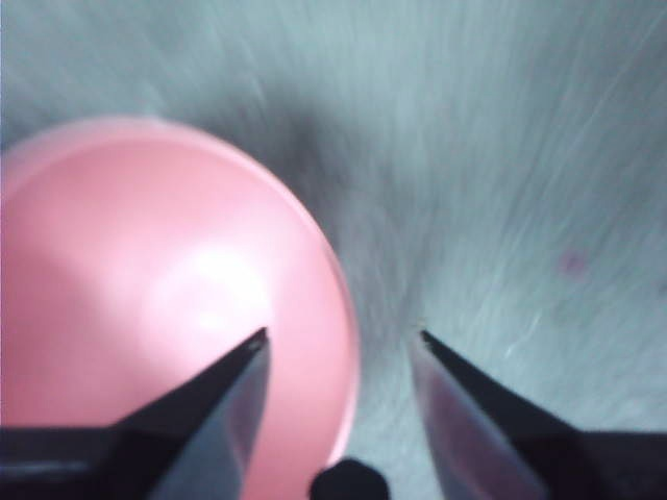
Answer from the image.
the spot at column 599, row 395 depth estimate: 7.8 inches
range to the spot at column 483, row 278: 8.2 inches
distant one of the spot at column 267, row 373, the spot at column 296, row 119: the spot at column 296, row 119
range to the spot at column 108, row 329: 8.5 inches
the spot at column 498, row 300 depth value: 8.1 inches
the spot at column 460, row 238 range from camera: 8.2 inches
